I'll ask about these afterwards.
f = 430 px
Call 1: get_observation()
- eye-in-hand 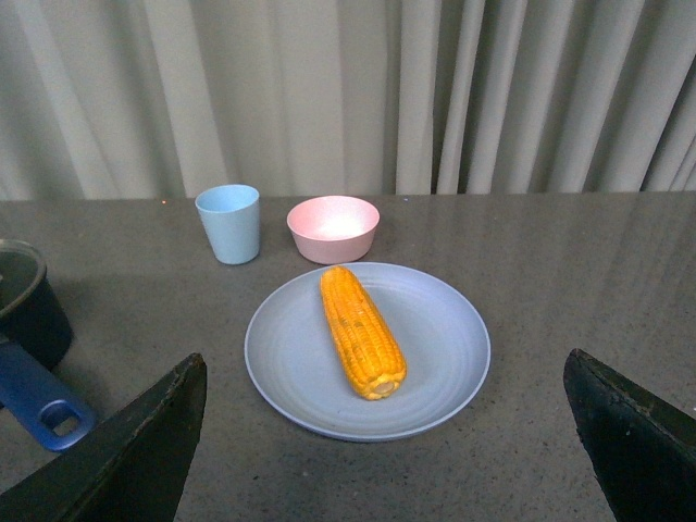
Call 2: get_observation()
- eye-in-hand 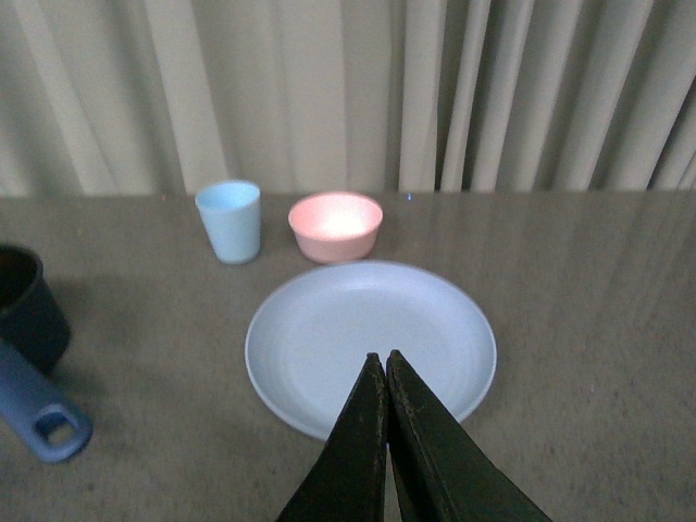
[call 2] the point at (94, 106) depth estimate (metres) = 0.624
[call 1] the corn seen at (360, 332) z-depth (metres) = 0.374
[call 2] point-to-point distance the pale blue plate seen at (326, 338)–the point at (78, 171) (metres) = 0.533
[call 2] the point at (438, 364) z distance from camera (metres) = 0.393
